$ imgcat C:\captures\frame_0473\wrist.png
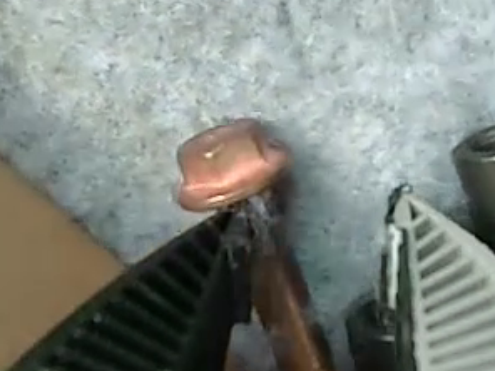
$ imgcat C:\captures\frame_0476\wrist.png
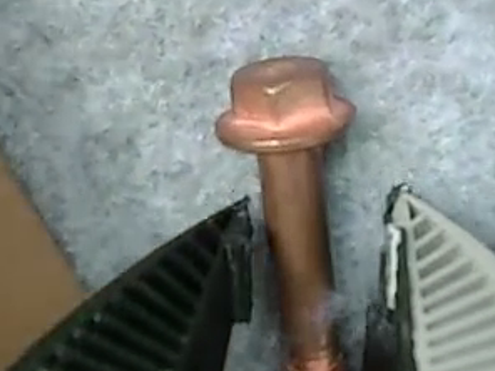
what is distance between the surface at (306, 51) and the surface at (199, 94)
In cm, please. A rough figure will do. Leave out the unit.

2

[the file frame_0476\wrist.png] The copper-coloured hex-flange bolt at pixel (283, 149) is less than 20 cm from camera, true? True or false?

True.

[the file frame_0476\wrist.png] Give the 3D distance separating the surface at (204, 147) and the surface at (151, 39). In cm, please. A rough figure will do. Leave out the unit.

2

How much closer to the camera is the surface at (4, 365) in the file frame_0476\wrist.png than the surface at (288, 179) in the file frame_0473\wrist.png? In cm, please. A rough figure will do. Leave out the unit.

4

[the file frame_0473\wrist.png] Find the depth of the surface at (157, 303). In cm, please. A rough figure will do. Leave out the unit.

11

